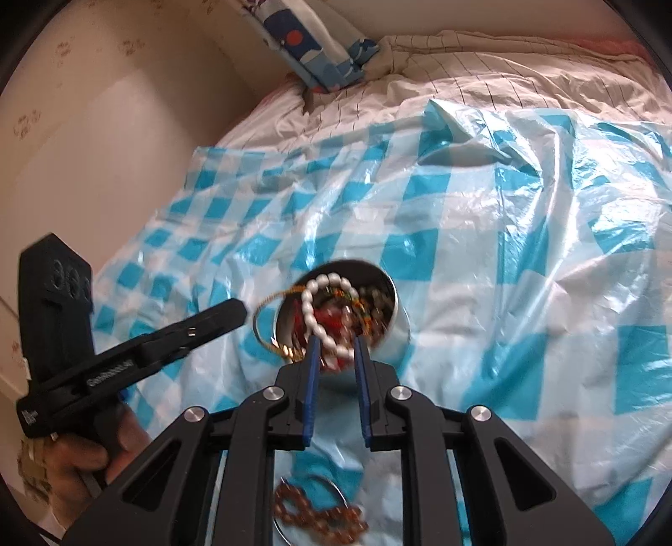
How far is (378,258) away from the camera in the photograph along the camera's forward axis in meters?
0.25

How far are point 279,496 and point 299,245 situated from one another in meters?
0.27

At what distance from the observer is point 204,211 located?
1.672 ft

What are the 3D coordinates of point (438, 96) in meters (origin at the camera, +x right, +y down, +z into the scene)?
(0.184, -0.340, 0.357)

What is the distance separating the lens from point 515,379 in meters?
0.12

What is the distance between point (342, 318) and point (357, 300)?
18mm

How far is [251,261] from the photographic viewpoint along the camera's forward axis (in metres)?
0.34

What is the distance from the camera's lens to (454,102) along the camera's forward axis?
0.33 m

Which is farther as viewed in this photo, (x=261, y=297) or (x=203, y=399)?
(x=261, y=297)

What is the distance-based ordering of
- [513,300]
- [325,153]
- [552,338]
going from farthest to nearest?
[325,153] → [513,300] → [552,338]

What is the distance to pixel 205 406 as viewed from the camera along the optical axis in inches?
8.57

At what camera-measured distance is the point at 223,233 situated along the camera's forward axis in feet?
1.55

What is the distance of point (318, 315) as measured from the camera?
0.643ft

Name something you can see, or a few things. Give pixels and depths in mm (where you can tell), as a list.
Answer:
- blue patterned pillow (318,49)
- white bead bracelet (313,301)
- blue-checked plastic sheet (526,210): 185 mm
- thin metal hoop (337,489)
- amber bead bracelet (318,517)
- gold chain (261,332)

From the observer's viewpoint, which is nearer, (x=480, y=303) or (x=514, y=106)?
(x=480, y=303)

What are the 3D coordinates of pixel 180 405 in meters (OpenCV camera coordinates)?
(-0.205, 0.162, 0.264)

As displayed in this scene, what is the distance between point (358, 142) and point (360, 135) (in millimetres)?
20

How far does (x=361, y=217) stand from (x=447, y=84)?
42.5 cm
